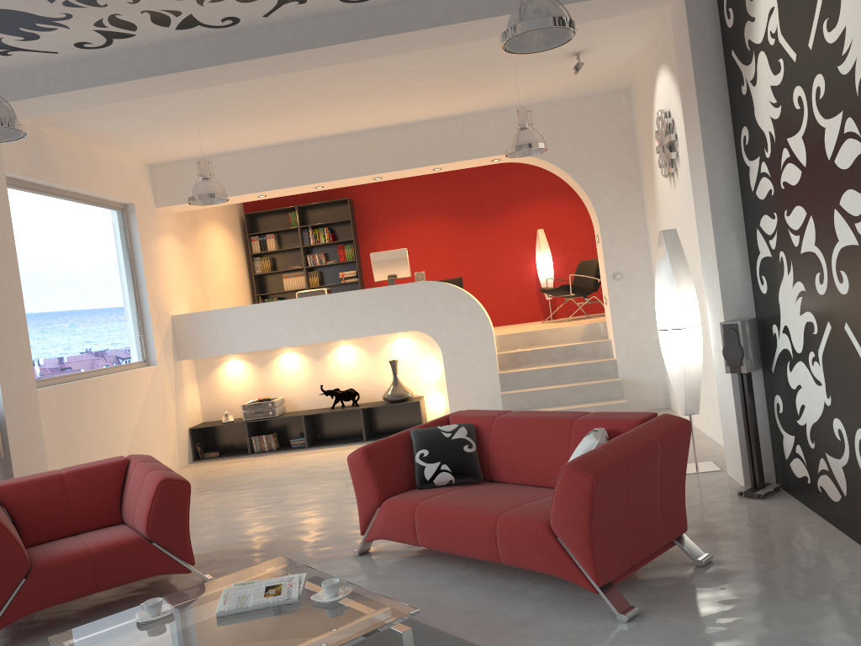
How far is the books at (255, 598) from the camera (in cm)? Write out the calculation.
Edge pixels: (218, 601), (304, 585)
Real span ≈ 38.0 cm
Span in pixels = sqrt((304 - 218)^2 + (601 - 585)^2) = 87 px
Focal length ≈ 750 px
Depth = focal length * real span / span in pixels = 750 * 38.0 / 87 = 327.6 cm
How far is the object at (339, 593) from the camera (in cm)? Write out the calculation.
Edge pixels: (312, 595), (348, 595)
Real span ≈ 15.1 cm
Span in pixels = 348 - 312 = 36 px
Depth = focal length * real span / span in pixels = 750 * 15.1 / 36 = 314.6 cm
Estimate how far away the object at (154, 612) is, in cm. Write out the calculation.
Edge pixels: (136, 621), (172, 606)
Real span ≈ 17.0 cm
Span in pixels = sqrt((172 - 136)^2 + (621 - 606)^2) = 39 px
Depth = focal length * real span / span in pixels = 750 * 17.0 / 39 = 326.9 cm
